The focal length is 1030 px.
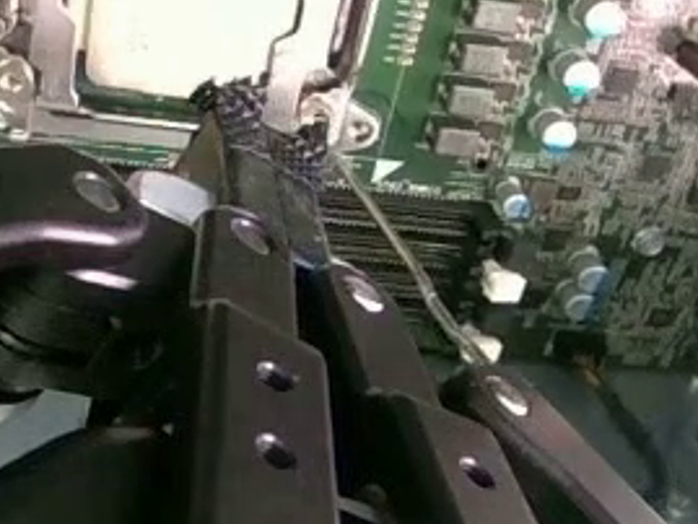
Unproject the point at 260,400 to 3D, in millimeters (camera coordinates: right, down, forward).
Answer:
(-8, 12, 88)

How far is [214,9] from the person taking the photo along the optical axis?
21.6cm

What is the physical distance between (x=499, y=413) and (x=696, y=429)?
6.58 inches

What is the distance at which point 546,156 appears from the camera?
26.1 centimetres

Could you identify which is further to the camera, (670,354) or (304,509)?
(670,354)

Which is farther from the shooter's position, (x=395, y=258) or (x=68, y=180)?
(x=395, y=258)

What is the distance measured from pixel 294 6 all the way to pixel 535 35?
0.188 feet

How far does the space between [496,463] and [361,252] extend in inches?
6.51

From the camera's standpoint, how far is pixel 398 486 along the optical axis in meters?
0.10

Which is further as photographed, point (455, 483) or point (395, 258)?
point (395, 258)

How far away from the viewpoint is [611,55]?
0.25 metres

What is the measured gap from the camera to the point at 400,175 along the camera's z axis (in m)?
0.26

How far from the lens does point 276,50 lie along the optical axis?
224mm

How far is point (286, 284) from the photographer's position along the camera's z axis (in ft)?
0.38

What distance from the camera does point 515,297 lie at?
0.851ft

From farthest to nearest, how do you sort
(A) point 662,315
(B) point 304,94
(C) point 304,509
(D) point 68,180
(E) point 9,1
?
(A) point 662,315 > (B) point 304,94 > (E) point 9,1 > (D) point 68,180 > (C) point 304,509

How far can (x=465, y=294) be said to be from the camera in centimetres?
26.9

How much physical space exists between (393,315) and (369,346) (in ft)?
0.04

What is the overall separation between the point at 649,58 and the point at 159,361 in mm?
178

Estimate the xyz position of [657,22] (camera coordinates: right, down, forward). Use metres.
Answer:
(0.069, -0.054, 0.246)

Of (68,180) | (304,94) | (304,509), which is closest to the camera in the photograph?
(304,509)

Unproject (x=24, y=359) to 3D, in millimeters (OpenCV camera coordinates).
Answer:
(-34, 10, 105)

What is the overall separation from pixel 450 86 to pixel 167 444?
17.0 centimetres
